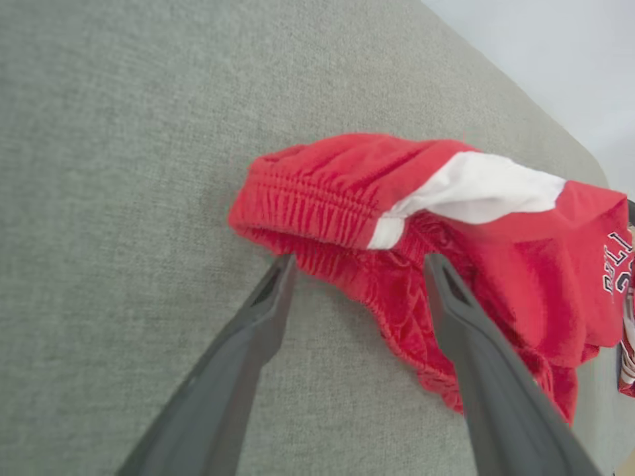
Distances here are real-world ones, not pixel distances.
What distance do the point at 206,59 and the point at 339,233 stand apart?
93 millimetres

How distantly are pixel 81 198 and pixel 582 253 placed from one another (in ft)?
0.774

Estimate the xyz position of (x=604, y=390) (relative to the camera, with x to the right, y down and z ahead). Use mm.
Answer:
(288, 156, 287)

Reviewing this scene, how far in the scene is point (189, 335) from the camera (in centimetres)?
10.9

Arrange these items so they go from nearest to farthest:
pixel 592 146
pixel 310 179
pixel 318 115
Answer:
pixel 310 179
pixel 318 115
pixel 592 146

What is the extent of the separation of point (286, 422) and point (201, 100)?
0.124 meters

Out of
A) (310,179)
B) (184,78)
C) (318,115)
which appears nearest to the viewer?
(310,179)

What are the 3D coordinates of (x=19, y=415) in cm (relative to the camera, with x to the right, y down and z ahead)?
(-7.7, 4.6, 8.8)

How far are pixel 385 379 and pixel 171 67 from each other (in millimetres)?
155

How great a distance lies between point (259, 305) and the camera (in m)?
0.083

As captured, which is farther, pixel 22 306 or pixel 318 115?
pixel 318 115

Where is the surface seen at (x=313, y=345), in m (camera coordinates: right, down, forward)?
(-0.001, 0.043, 0.129)

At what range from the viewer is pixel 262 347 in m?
0.080

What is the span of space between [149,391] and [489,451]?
9.4cm

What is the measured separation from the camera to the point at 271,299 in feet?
0.278

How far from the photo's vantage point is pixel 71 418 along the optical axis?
0.306ft

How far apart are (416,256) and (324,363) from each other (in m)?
0.059

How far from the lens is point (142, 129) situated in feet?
0.370

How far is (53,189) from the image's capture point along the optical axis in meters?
0.099

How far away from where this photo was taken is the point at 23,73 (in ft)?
0.327

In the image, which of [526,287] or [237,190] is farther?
[526,287]

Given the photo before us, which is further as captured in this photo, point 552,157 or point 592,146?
point 592,146

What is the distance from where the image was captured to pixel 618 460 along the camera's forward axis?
1.000 feet
